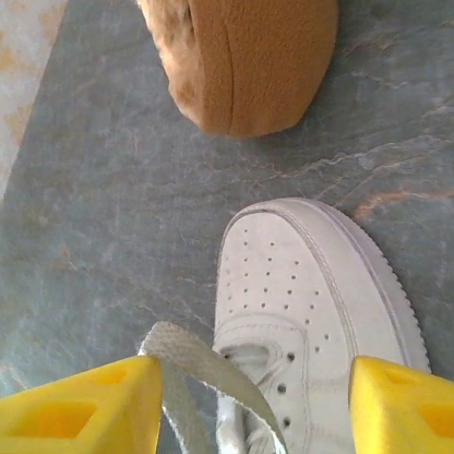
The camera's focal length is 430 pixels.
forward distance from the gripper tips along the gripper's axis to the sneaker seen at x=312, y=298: 3.4 inches
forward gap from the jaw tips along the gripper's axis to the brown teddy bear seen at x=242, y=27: 6.2 inches
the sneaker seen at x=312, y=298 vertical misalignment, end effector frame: Down by 1.7 inches
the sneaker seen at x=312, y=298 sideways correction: Right by 1.0 inches
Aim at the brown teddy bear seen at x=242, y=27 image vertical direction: Up
